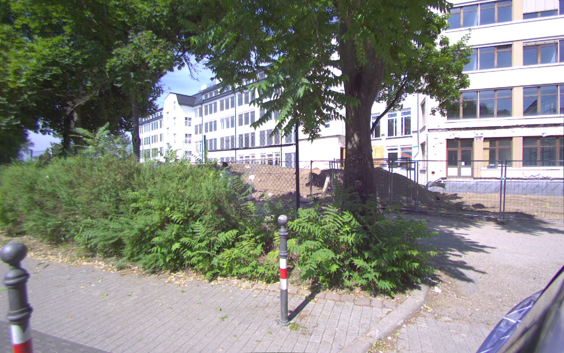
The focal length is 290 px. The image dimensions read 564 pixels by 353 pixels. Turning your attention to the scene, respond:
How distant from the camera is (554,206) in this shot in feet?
43.3

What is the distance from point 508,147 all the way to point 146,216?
32.8 m

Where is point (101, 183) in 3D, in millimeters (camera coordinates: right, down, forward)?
(-3298, 192, 5444)

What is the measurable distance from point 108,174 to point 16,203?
1.81m

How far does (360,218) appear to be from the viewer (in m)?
9.88

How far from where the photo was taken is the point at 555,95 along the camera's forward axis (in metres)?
28.7

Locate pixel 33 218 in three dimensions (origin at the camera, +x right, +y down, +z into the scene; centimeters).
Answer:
(-454, 80, 542)

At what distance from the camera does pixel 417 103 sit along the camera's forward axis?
33.0 m

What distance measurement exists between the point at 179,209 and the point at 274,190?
1171 centimetres

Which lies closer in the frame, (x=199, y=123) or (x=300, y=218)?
(x=300, y=218)

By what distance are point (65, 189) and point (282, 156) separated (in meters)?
43.6

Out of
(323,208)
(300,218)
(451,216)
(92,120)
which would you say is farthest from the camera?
(92,120)

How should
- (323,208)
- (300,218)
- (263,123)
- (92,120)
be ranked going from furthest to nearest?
(92,120) → (300,218) → (323,208) → (263,123)

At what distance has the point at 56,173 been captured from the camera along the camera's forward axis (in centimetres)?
612

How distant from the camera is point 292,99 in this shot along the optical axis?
10.9 feet

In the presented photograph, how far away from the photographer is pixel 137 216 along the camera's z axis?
505cm

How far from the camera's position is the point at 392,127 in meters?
42.6

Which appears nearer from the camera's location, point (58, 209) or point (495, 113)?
point (58, 209)

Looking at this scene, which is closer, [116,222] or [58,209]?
[116,222]

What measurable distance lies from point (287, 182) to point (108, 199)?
12.0 m

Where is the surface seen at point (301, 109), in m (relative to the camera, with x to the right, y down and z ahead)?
(0.29, -0.76, 3.60)

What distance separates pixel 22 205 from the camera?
5477 mm

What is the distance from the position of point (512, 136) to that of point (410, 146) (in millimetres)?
15332
